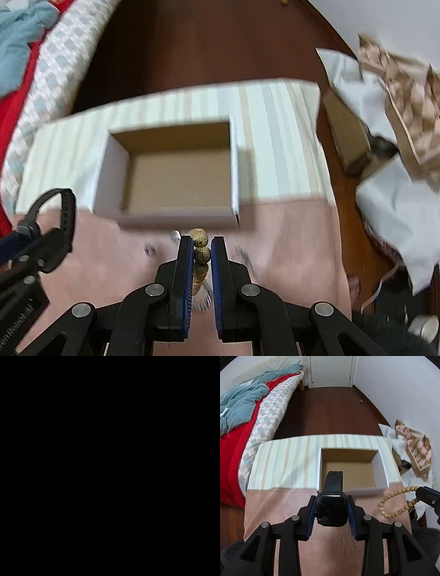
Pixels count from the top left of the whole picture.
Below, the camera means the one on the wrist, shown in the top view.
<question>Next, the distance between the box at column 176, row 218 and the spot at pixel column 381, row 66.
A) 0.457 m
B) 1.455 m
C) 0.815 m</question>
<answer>C) 0.815 m</answer>
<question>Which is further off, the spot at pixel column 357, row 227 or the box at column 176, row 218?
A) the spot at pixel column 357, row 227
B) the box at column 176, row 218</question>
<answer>A) the spot at pixel column 357, row 227</answer>
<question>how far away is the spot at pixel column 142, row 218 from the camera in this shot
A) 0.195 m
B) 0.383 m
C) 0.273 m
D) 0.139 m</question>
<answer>C) 0.273 m</answer>
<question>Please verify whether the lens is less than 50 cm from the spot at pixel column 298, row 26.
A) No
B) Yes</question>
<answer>A) No</answer>
